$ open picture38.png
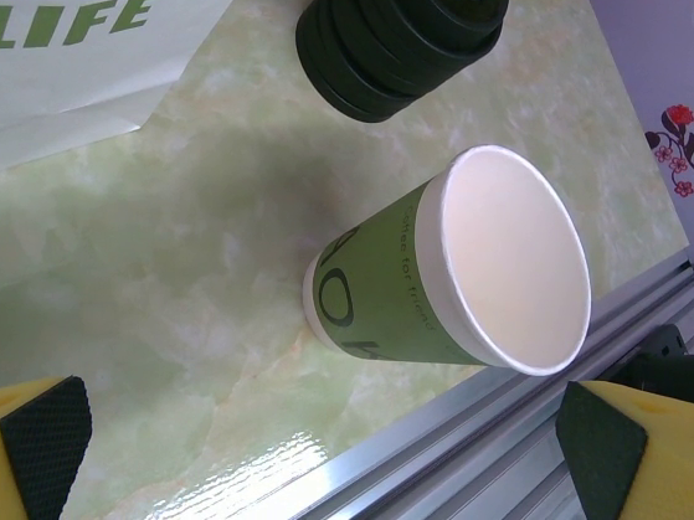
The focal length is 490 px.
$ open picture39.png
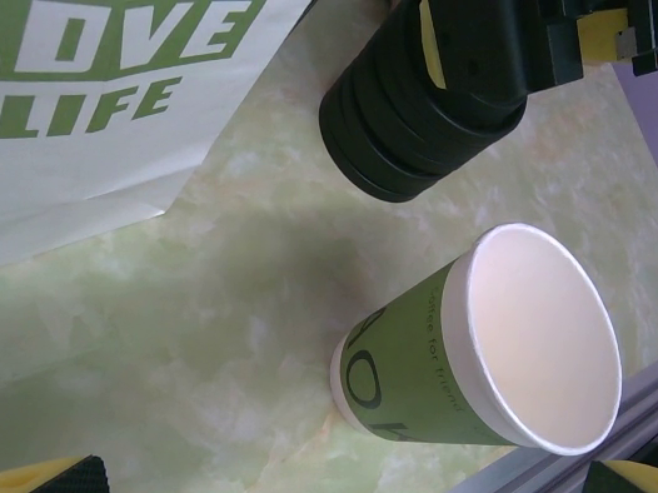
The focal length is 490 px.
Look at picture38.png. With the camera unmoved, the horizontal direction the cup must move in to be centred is left.
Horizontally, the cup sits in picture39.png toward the right.
